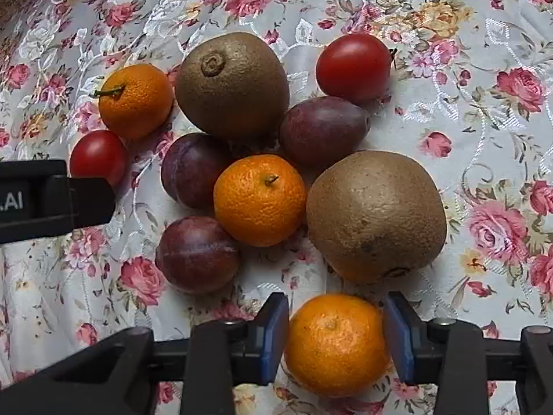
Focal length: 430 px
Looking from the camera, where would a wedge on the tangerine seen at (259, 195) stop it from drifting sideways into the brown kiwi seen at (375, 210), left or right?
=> right
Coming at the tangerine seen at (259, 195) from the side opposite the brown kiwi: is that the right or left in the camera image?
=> left
